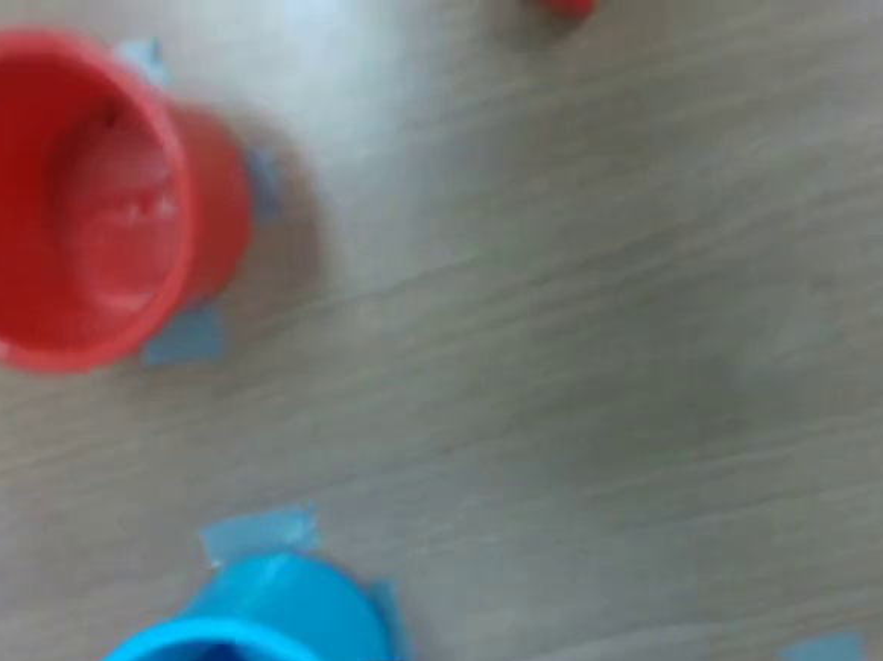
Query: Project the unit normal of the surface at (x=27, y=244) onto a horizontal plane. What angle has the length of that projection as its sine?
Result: Approx. 77°
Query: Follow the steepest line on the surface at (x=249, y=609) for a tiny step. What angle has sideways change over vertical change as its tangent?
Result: Approx. 9°
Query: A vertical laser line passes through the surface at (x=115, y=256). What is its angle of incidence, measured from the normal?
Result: Approx. 1°
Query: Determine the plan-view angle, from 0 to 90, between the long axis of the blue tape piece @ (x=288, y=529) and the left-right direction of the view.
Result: Approx. 11°
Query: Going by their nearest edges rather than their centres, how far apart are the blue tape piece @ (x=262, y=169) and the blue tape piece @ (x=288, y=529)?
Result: Approx. 110 millimetres
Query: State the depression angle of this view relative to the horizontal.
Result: Approx. 78°
